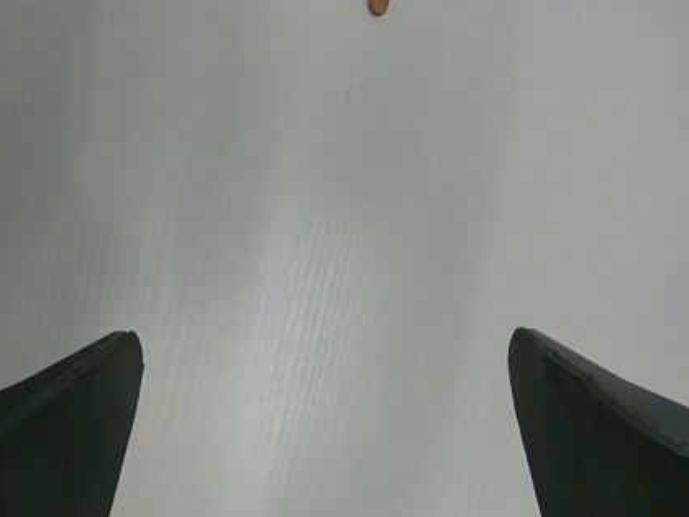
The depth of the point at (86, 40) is 0.280 m.
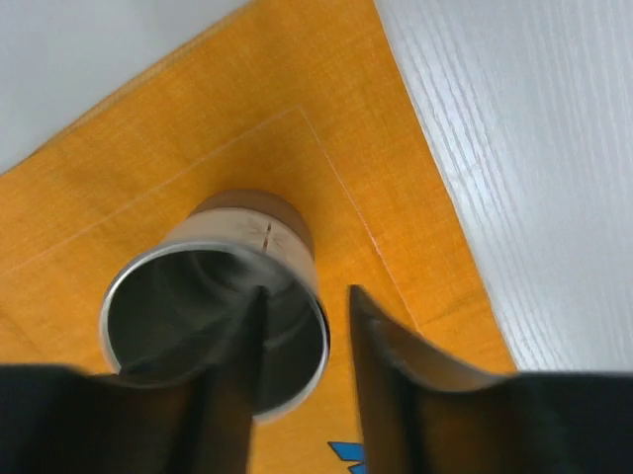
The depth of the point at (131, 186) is 0.208 m.
